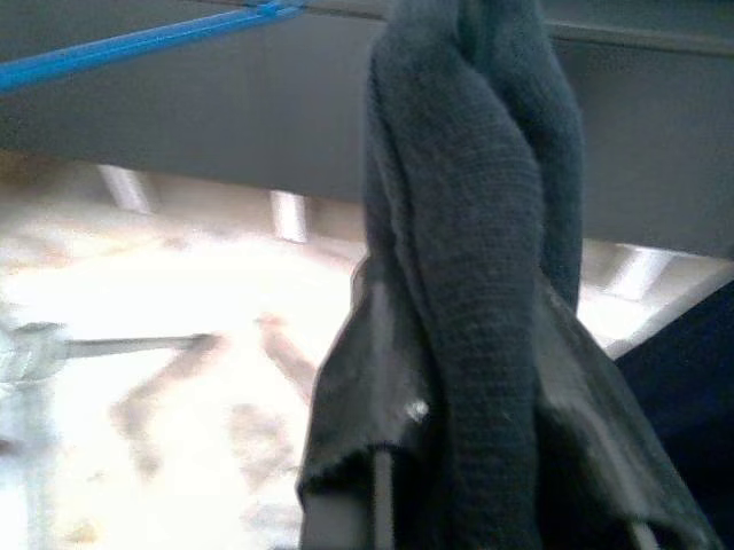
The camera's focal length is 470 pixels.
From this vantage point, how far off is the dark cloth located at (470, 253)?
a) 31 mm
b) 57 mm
b
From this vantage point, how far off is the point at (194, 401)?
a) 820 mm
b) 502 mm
a
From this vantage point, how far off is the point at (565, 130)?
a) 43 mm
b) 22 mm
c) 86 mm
c
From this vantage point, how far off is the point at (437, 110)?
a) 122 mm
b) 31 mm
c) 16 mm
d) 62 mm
d
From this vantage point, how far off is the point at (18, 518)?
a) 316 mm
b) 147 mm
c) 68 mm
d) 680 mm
d
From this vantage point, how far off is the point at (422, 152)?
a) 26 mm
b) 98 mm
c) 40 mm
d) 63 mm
d
